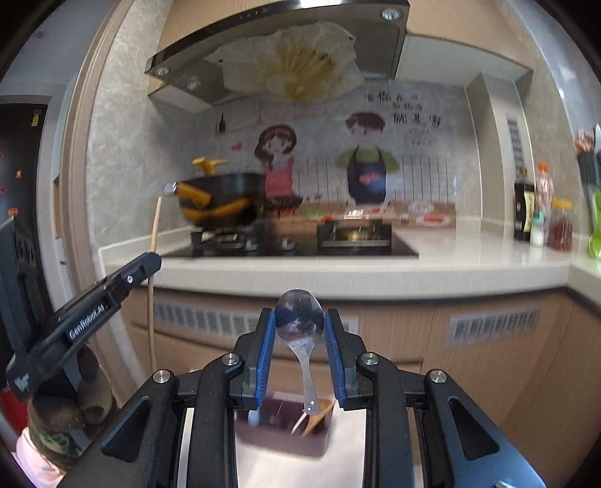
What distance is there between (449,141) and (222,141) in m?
1.03

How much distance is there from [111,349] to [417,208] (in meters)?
1.29

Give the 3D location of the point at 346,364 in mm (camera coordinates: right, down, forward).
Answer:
(17, 38, 73)

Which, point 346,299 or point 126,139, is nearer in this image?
point 346,299

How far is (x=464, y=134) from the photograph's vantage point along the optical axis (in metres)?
0.71

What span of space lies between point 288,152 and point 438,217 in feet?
2.26

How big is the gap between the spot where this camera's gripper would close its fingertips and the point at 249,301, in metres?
0.36

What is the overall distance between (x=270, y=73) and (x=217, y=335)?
850 millimetres

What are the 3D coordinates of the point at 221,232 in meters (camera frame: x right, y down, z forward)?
(-0.266, -0.076, 0.755)

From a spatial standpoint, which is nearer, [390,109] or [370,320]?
[370,320]

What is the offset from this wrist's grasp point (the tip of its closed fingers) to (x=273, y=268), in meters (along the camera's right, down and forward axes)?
(-0.048, -0.012, 0.288)

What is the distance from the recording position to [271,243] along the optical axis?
0.70 m

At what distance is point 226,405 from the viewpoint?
0.05 metres

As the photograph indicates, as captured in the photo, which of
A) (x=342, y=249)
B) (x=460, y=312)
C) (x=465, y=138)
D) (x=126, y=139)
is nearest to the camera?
(x=460, y=312)

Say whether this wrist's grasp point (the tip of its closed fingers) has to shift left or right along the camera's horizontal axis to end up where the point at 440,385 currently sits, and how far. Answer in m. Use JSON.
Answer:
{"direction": "right", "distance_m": 0.045}

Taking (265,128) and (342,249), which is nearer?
(342,249)

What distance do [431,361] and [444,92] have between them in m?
1.05

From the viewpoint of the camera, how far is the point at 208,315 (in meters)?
0.51

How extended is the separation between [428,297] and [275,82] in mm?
828

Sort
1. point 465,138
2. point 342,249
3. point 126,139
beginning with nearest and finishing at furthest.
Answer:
point 342,249 → point 126,139 → point 465,138

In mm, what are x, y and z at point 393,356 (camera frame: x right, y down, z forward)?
(195, 211, 419)

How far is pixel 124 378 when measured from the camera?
0.58 meters

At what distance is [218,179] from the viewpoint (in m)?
0.60

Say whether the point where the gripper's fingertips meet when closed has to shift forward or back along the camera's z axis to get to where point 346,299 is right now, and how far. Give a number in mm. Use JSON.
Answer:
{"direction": "forward", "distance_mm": 289}

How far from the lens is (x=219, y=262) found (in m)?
0.48

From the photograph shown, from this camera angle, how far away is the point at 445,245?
0.51m

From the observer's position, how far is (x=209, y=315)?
50.7 cm
